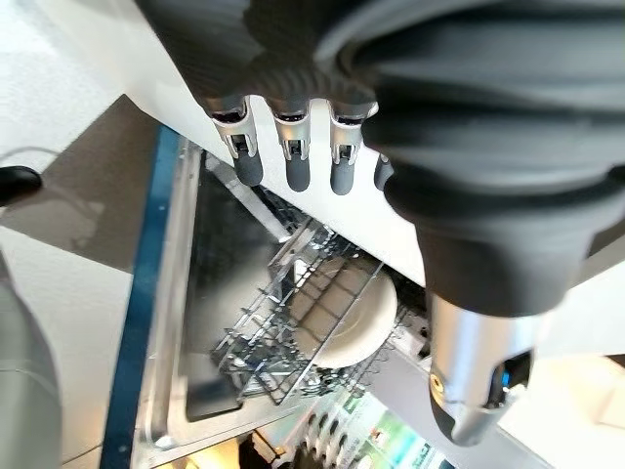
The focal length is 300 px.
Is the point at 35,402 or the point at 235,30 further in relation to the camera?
the point at 35,402

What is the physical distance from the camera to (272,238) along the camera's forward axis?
0.84m

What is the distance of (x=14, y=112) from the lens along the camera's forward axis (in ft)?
1.60

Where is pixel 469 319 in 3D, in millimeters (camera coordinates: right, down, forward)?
(50, 22, 100)

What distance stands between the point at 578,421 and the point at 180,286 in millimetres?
1566

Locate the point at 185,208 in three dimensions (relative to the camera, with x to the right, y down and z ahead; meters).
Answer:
(-0.203, -0.067, 0.464)

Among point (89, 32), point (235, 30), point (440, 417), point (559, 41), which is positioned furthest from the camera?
point (89, 32)

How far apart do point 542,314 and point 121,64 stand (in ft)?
1.59

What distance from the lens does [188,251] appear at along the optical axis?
0.45m

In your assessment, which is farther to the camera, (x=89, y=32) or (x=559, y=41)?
(x=89, y=32)

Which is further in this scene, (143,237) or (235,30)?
(143,237)

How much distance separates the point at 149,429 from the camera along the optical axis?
0.35 meters

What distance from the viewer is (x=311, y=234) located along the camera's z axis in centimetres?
45.2

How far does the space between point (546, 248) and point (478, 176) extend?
0.085ft

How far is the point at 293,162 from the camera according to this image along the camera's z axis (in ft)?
0.52

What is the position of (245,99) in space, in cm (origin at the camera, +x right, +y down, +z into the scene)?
(-2.5, -5.3, 10.6)

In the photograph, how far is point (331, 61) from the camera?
66 millimetres

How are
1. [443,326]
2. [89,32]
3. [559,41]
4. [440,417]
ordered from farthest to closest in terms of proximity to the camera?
[89,32] → [440,417] → [443,326] → [559,41]

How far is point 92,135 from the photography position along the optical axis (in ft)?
1.91

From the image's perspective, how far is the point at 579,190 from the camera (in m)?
0.06

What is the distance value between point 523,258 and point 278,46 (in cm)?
7.6

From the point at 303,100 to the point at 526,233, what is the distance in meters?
0.08
